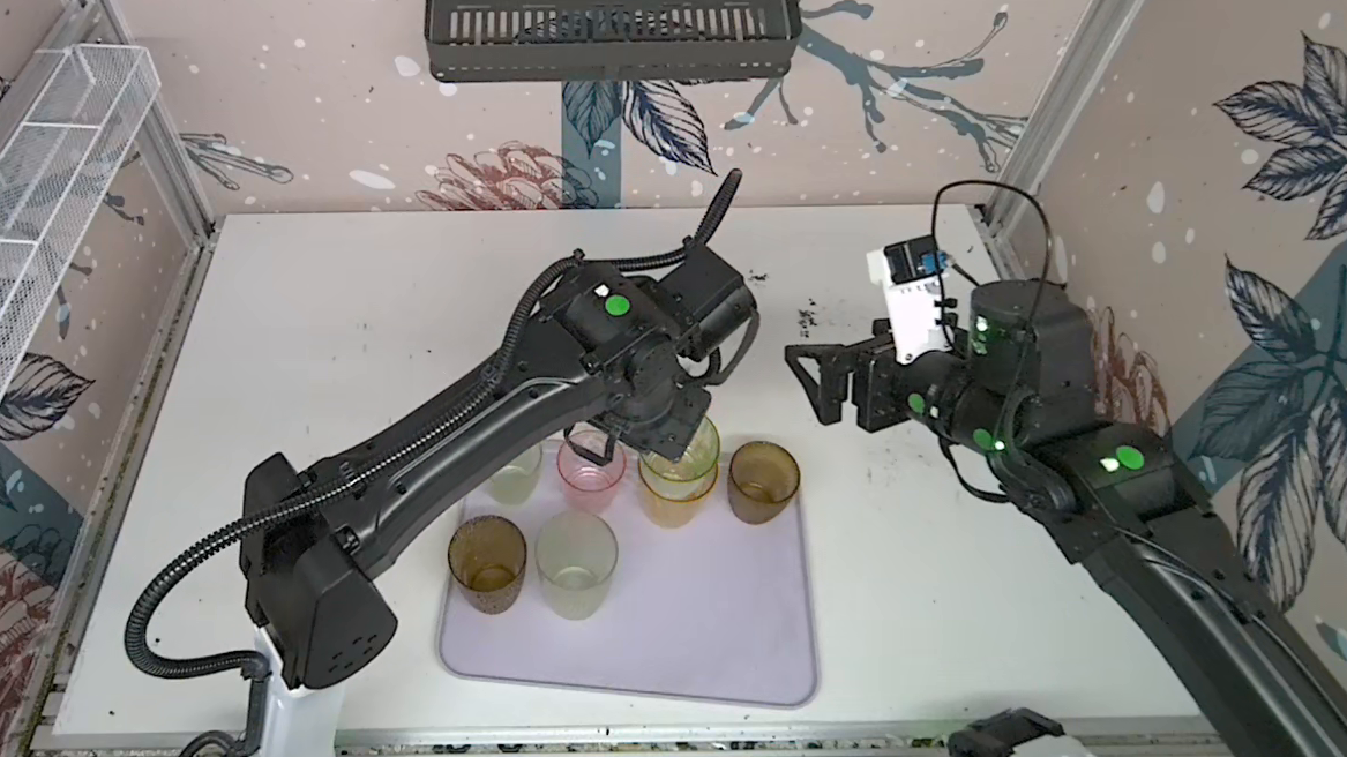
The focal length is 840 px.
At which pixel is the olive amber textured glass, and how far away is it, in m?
(488, 561), 0.875 m
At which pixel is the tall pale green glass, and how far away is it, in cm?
(575, 548), 81.4 cm
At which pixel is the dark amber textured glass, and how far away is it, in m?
(764, 477), 0.918 m
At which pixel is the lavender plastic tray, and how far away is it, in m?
(712, 608), 0.865 m
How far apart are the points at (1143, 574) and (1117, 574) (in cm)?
1.7
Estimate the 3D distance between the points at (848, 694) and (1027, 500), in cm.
39.2
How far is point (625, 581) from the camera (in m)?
0.889
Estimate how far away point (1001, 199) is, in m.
1.226
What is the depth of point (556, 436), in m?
0.521
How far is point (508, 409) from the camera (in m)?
0.493
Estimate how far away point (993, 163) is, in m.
1.212
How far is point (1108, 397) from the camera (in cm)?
103.3
